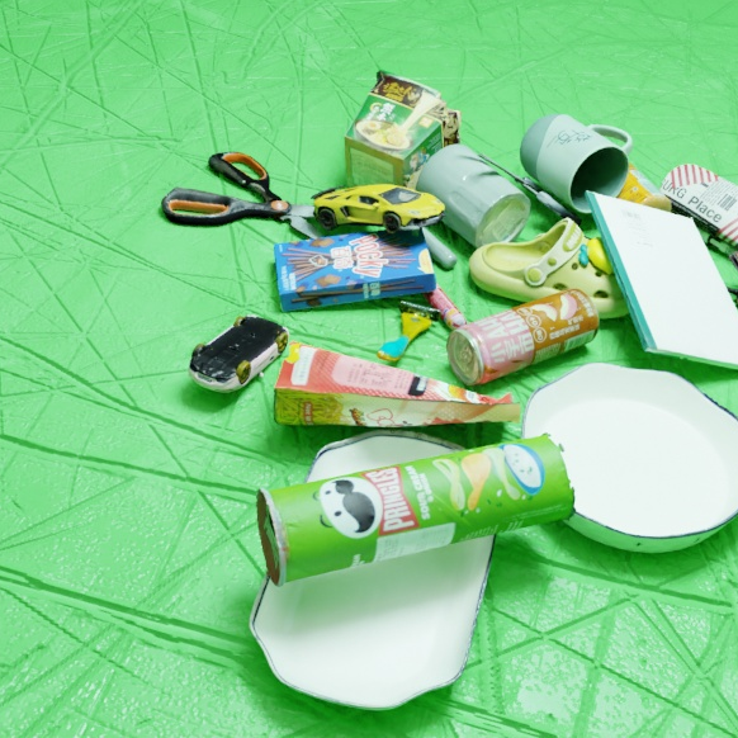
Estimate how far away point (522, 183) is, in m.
1.278
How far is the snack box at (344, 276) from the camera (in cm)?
118.2
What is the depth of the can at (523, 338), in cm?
111.4
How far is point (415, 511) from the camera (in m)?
0.841
